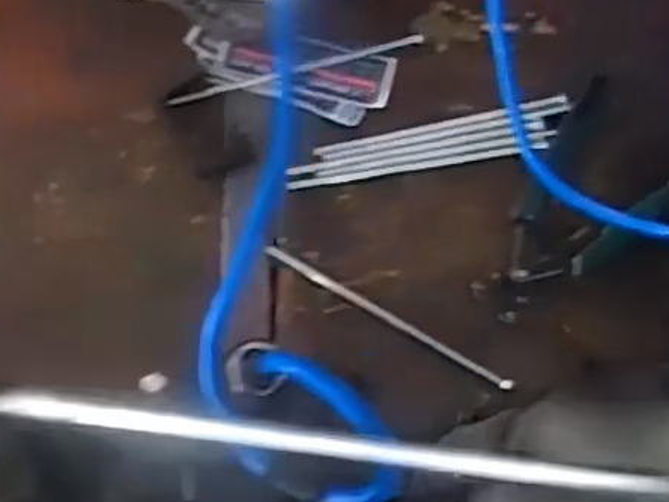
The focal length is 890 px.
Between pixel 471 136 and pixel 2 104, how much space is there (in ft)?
1.082

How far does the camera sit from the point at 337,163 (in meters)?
0.632

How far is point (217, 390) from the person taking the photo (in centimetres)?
33.7

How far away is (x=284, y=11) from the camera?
1.233 feet

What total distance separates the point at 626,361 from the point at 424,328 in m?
0.188

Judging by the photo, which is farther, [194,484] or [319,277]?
[319,277]

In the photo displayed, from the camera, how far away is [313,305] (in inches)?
24.41

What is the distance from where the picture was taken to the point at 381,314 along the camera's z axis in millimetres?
624

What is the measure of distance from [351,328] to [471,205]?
4.74 inches

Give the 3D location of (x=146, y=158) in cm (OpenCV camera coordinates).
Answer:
(-13.3, -6.5, 62.4)

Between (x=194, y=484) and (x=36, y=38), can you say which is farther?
(x=36, y=38)

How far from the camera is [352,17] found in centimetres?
68.0

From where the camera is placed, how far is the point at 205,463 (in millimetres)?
337

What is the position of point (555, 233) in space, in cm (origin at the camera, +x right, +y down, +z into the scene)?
(15.4, -1.1, 64.3)

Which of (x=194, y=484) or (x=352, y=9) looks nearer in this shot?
(x=194, y=484)

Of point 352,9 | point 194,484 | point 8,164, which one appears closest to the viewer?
point 194,484

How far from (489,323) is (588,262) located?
8.2 centimetres

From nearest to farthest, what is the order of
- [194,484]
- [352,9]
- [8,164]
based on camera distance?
[194,484] → [8,164] → [352,9]

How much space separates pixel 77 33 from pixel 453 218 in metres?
0.299

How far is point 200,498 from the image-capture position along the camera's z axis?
332mm

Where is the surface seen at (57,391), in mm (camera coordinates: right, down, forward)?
(-195, 99, 608)

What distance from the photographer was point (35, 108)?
2.048ft

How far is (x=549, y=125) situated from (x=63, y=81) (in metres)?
0.348
